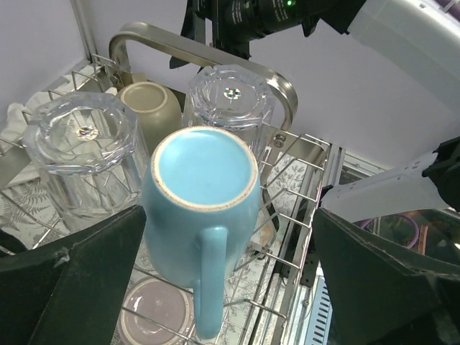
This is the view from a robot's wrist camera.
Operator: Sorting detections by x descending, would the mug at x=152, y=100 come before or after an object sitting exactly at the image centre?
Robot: After
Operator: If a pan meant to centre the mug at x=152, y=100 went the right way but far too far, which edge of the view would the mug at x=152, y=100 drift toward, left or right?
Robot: Right
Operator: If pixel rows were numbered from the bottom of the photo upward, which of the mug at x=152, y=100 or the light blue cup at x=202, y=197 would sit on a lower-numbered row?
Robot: The light blue cup
